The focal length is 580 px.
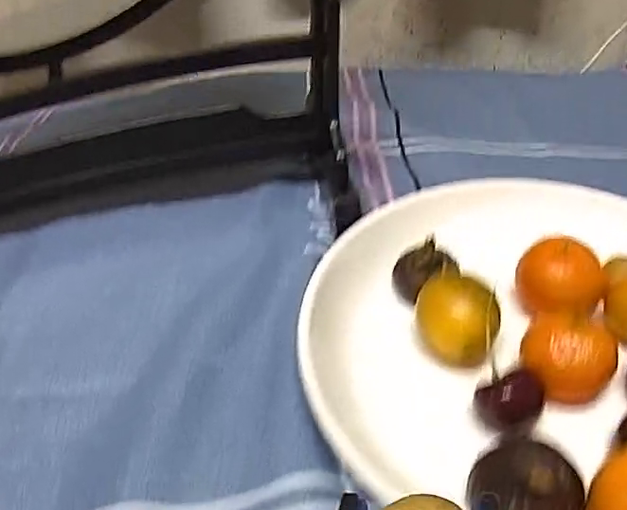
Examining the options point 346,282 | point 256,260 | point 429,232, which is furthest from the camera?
point 256,260

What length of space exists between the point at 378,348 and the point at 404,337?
0.016 m

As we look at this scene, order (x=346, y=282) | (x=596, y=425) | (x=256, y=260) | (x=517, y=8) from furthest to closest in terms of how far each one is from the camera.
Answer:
(x=517, y=8) > (x=256, y=260) > (x=346, y=282) > (x=596, y=425)

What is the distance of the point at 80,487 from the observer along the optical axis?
0.705ft

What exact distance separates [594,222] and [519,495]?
0.676 feet

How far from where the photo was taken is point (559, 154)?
436mm

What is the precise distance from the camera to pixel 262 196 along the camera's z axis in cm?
39.7

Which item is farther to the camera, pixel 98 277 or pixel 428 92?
pixel 428 92

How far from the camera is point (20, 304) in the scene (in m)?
0.318

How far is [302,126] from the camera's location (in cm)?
37.5

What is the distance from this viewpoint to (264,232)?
14.21 inches

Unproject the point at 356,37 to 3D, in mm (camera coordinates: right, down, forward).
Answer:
(65, -400, 1015)

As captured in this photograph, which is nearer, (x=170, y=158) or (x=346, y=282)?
(x=346, y=282)

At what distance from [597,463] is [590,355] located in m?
0.044

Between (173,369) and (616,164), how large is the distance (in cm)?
37.0

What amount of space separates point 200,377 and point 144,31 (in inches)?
34.49

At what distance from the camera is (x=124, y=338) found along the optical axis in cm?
28.9

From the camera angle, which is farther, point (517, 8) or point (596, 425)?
point (517, 8)

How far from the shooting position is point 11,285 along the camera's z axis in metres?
0.332

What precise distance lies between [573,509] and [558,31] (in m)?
1.057

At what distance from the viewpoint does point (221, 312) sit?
0.299m

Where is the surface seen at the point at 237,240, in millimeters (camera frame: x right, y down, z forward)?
(-47, -10, 355)

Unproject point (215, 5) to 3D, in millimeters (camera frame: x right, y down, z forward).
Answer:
(-184, -442, 952)
